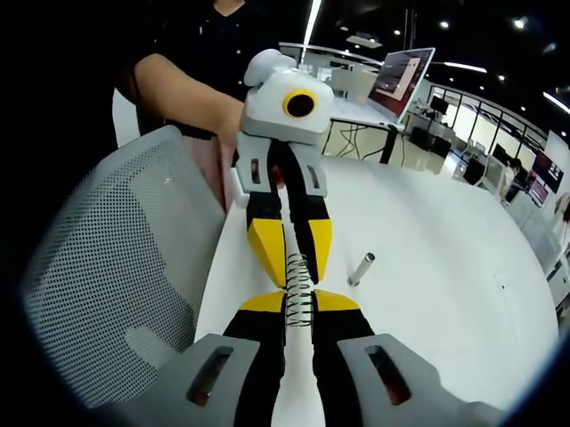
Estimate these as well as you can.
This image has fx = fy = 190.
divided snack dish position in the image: Not in the image.
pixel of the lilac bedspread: Lilac bedspread not found.
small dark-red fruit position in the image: No small dark-red fruit in this image.
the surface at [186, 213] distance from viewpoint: 22.2 centimetres.
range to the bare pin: 20.5 centimetres.
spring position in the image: [299, 288]
